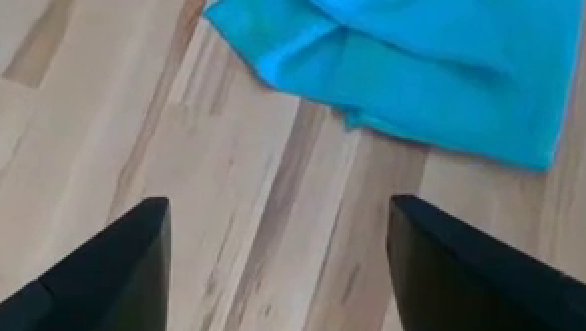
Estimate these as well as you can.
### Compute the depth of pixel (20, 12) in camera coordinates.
462 mm

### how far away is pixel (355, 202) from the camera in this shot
413 mm

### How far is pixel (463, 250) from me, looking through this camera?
86 mm

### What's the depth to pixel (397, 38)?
422 mm

